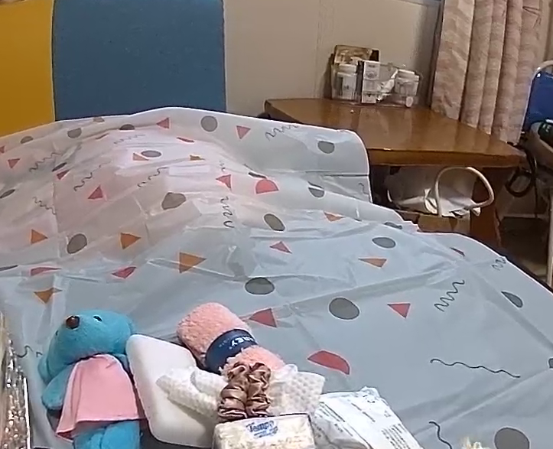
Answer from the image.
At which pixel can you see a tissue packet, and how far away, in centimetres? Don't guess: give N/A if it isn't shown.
262,447, 23 cm
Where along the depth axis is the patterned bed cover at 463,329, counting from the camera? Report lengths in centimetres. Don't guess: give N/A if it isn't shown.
44 cm
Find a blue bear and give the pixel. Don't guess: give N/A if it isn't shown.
99,389
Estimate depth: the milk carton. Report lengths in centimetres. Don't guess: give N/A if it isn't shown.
N/A
